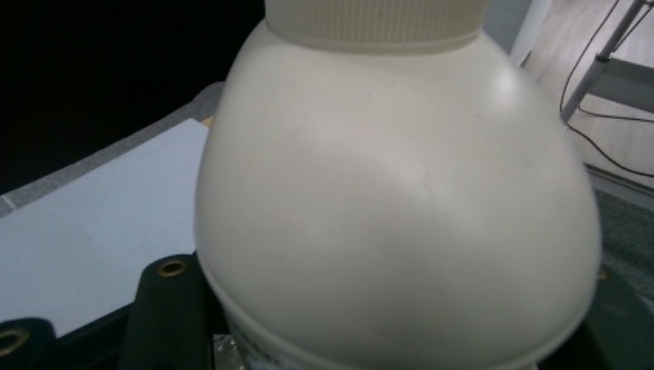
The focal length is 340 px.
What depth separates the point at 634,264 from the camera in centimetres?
102.6

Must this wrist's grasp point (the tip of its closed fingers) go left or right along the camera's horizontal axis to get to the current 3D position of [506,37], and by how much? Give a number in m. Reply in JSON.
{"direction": "right", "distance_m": 0.665}

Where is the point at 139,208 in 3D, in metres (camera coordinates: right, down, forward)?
(-0.190, 0.025, 0.340)

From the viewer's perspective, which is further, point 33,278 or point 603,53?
point 603,53

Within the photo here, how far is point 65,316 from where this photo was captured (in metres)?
0.264

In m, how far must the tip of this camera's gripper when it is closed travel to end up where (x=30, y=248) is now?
0.344

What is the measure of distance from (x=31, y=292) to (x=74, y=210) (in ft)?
0.287

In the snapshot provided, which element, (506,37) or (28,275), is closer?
(28,275)

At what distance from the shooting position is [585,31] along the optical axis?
7.119 feet

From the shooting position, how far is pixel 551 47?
2008mm

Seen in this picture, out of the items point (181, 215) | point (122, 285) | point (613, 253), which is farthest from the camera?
point (613, 253)

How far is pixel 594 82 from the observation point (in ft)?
3.915

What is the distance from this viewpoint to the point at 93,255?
302 millimetres

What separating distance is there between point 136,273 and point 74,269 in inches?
2.20

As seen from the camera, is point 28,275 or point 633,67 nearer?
point 28,275

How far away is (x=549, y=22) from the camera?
227.3 cm

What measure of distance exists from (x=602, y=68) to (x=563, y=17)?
157.9 centimetres

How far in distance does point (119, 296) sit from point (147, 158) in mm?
175

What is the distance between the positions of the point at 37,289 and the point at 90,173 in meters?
0.139

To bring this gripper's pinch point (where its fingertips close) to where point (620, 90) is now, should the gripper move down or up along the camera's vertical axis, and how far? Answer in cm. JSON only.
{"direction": "up", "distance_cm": 33.7}

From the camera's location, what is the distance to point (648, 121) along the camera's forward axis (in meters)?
1.520

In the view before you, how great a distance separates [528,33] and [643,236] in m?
0.906

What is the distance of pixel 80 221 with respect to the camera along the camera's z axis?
328mm

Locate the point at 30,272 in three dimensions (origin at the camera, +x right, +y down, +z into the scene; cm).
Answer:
(-25.7, 7.6, 28.9)

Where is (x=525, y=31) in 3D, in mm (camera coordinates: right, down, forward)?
(792, -610, 1326)

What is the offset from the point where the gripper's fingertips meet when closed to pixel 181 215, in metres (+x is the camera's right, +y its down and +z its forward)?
(-0.154, 0.024, 0.223)

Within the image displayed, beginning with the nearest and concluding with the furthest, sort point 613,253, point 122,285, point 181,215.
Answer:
point 122,285 → point 181,215 → point 613,253
